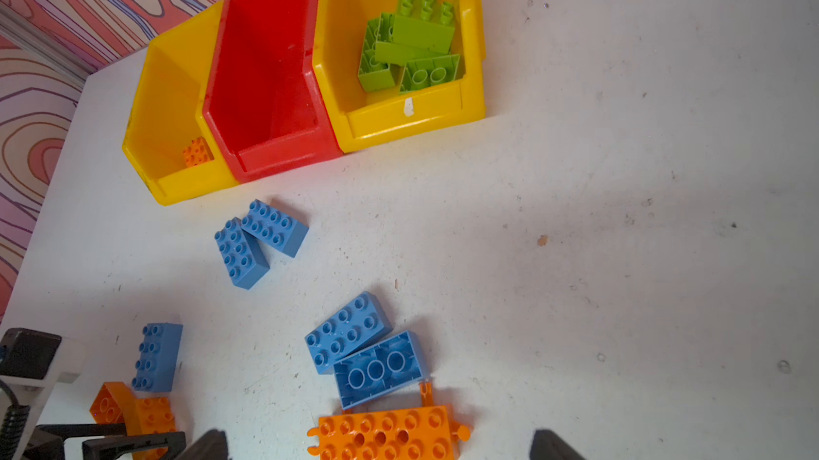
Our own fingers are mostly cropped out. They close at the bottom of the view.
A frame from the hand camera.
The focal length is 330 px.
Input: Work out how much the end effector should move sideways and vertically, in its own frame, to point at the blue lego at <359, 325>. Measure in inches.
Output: Left 0.7 in, down 2.5 in.
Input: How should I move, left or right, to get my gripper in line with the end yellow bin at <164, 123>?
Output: Left.
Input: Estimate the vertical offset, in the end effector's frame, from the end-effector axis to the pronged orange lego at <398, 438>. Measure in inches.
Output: Down 4.2 in.
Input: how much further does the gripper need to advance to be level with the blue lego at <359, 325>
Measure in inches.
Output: Approximately 5.5 in.
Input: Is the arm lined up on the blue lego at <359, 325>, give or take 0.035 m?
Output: No.
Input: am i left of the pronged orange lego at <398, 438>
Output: Yes.
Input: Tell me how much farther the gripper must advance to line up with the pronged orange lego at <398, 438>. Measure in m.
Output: Approximately 0.083 m.
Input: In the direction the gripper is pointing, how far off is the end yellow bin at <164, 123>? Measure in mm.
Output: Approximately 353 mm.
